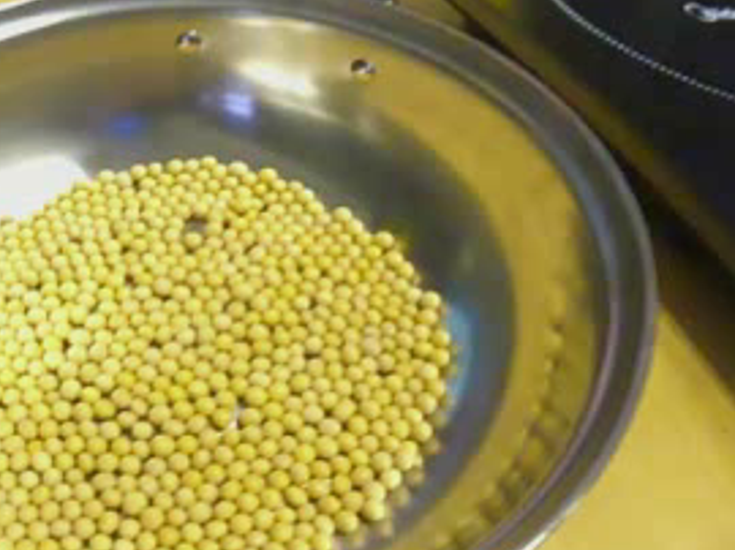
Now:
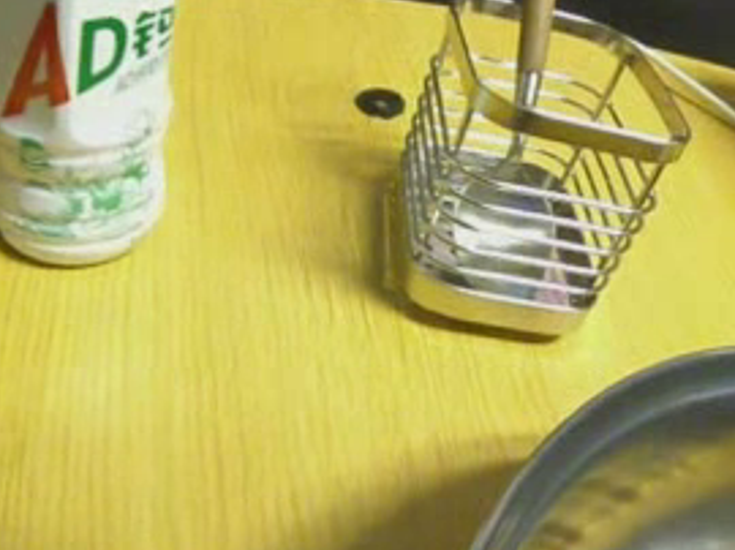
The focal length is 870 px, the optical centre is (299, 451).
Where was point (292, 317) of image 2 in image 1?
out of view
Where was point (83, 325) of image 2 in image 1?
out of view
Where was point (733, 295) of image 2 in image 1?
out of view
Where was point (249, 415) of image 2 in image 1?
out of view
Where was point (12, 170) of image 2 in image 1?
out of view
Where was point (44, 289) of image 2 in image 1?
out of view
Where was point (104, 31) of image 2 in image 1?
out of view
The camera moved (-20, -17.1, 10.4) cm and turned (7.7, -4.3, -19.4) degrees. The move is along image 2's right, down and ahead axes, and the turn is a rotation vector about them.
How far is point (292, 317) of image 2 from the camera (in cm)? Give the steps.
Same point in image 1: out of view, so can't triangulate
Estimated depth ~ 30.2 cm
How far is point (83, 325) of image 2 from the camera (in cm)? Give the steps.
Same point in image 1: out of view, so can't triangulate
Estimated depth ~ 28.1 cm
